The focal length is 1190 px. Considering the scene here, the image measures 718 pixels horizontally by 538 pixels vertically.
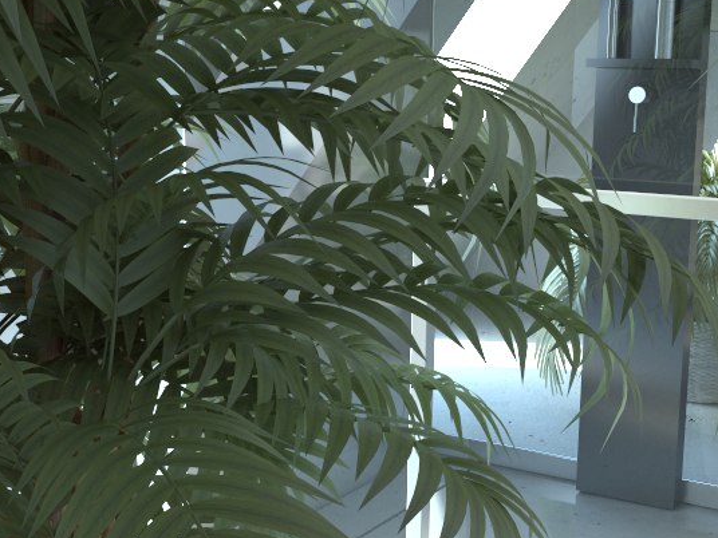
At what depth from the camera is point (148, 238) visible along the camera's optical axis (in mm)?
812

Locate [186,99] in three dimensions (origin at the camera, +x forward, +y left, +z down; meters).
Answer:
(0.82, 0.12, -0.12)

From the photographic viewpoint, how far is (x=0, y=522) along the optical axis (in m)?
0.84

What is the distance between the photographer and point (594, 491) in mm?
1951

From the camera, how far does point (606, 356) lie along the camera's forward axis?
855 mm

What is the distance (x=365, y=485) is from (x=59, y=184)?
4.90 feet

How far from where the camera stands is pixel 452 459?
0.75 meters

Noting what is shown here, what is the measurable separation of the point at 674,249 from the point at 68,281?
1256 mm

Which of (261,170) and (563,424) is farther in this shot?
(261,170)

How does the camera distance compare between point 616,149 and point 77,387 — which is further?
point 616,149

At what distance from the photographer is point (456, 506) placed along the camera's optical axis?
69cm

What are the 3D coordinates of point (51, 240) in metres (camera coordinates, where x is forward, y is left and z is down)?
(0.77, 0.20, -0.02)

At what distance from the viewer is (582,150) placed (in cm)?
189

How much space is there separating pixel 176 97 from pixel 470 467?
0.37m

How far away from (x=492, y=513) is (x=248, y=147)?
160 cm

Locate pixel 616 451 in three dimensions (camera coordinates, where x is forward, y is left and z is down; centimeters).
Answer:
(192, -42, 30)

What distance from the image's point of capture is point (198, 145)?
2.30 meters

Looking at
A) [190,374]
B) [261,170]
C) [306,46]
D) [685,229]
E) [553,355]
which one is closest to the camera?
[306,46]

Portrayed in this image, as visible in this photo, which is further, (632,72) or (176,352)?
(632,72)

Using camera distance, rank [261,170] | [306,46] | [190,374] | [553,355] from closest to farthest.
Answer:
[306,46] < [190,374] < [553,355] < [261,170]

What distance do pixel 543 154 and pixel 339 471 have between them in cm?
72

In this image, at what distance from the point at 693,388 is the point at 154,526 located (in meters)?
1.40

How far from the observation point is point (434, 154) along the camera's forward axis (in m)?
0.82
